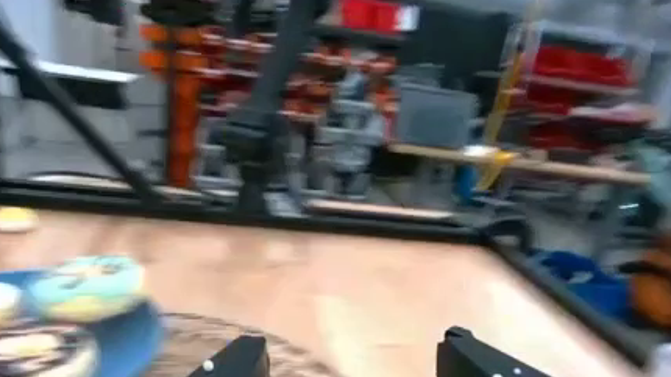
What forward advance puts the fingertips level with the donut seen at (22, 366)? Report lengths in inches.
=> The fingertips would draw even with the donut seen at (22, 366) after a forward move of 6.5 inches.
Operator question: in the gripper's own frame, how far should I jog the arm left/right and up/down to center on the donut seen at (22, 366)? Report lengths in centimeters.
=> Aligning the claw with the donut seen at (22, 366) in gripper coordinates takes 18.2 centimeters to the left and 10.9 centimeters down.
